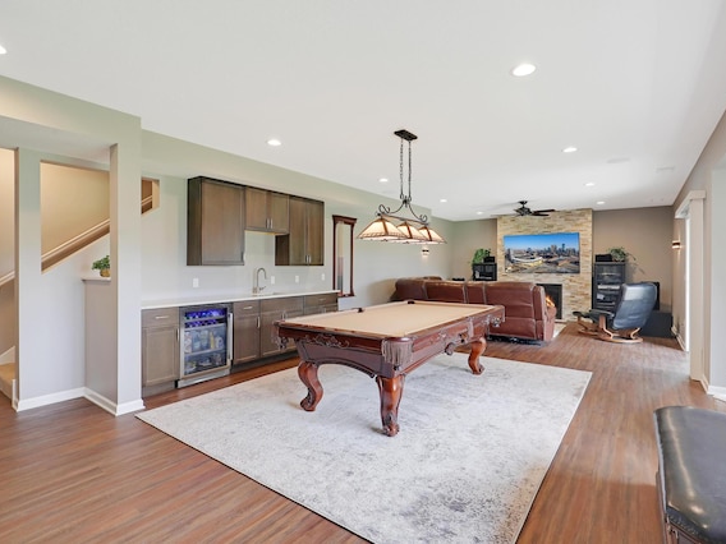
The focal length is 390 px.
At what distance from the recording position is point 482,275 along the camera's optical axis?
1078 centimetres

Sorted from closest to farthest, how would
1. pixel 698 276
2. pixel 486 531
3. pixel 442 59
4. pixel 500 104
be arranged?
pixel 486 531 < pixel 442 59 < pixel 500 104 < pixel 698 276

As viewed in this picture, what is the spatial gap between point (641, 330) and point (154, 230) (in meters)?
8.32

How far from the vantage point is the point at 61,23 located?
2228 millimetres

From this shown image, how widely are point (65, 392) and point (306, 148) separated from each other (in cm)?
347

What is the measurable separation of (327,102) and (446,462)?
9.44ft

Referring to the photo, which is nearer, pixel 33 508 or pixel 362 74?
pixel 33 508

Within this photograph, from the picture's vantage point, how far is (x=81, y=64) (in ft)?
8.75

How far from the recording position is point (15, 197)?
11.8 ft

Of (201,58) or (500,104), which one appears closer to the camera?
(201,58)

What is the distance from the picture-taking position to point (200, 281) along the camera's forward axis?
5.02 metres

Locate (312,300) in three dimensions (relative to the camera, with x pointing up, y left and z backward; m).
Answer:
(-0.42, 0.73, -5.73)

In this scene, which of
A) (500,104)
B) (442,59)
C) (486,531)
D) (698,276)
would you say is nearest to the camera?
(486,531)

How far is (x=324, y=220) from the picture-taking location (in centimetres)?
645

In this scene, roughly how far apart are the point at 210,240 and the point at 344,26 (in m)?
3.21

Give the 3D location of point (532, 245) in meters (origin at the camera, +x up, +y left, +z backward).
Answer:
(0.66, -4.32, -9.99)

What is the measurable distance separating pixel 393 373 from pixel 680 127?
12.0 ft

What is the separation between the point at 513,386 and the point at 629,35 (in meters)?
3.27

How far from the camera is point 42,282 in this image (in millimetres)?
3727

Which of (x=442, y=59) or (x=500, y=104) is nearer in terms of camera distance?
(x=442, y=59)

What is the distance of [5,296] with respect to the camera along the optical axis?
4.53 meters

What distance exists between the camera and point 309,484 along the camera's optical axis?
7.70 feet

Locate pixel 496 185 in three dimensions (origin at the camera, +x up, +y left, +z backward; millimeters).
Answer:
(1438, -2231, -6550)
